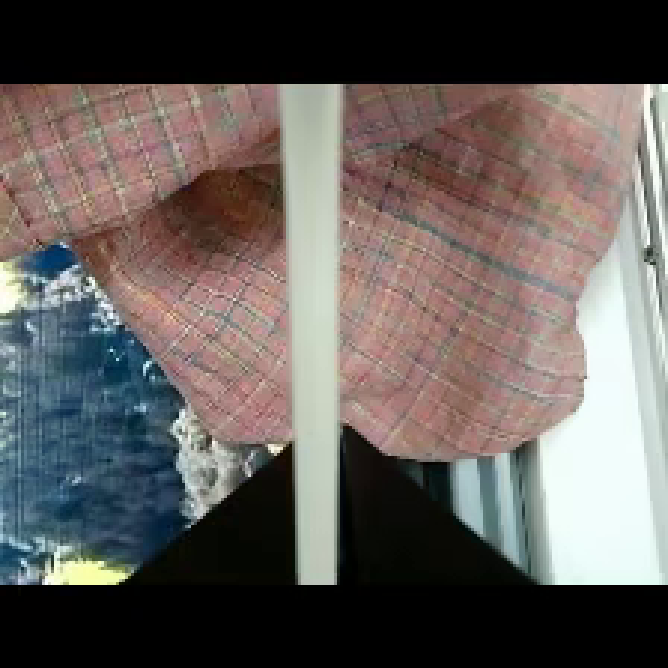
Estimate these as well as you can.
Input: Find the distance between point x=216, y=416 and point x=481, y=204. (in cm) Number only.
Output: 14.9
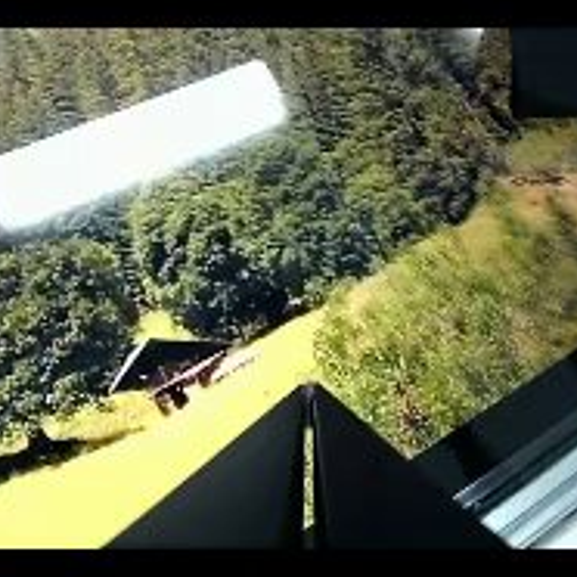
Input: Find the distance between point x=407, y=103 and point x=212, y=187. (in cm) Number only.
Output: 18.4
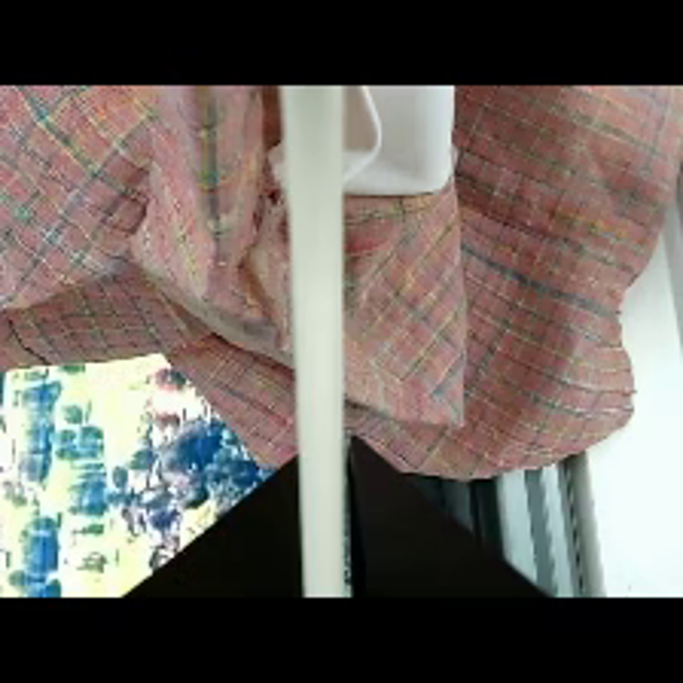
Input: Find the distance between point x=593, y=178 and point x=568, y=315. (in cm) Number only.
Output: 6.0
